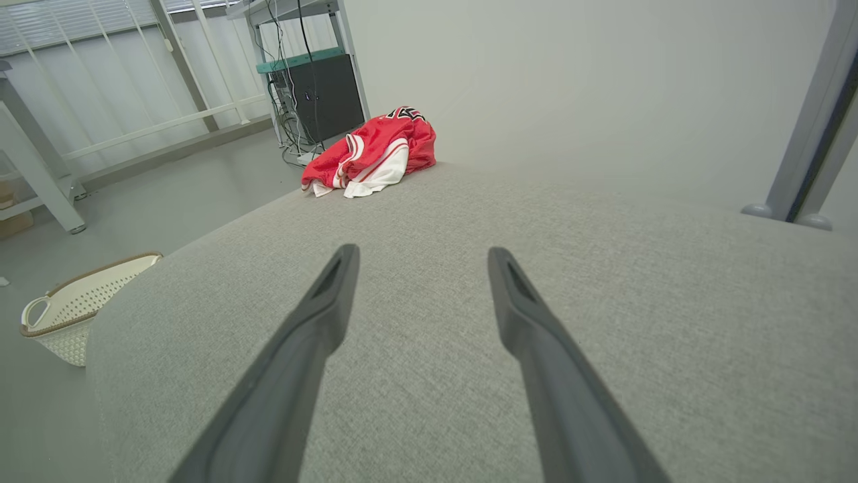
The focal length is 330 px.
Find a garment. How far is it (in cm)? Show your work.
Position in the image: (379, 153)
Edges: (304, 189), (431, 127)
Size in pixels = sqrt((431 - 304)**2 + (189 - 127)**2) = 141 px
True size ~ 21.7 cm
Depth = focal length * true size / size in pixels = 330 * 21.7 / 141 = 50.8 cm
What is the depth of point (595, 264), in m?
0.250
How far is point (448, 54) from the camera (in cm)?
74.3
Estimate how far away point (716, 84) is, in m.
0.460
